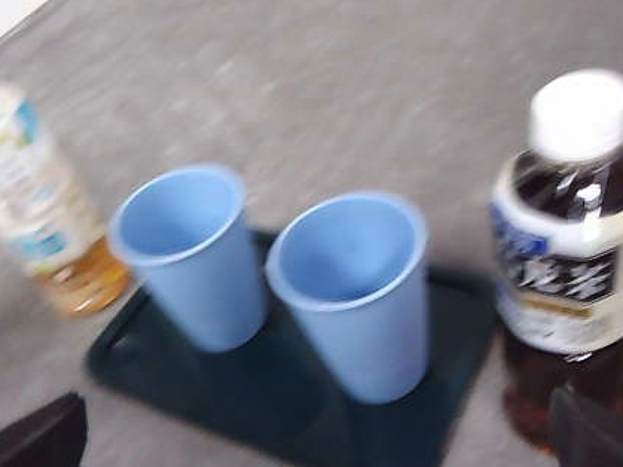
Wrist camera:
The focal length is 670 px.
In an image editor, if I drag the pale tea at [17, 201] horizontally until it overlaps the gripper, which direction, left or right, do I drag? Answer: right
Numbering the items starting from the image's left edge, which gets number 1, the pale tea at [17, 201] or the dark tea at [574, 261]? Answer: the pale tea
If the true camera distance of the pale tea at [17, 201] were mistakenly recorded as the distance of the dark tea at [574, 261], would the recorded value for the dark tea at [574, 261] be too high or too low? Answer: too high
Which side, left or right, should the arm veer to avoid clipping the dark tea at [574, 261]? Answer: left
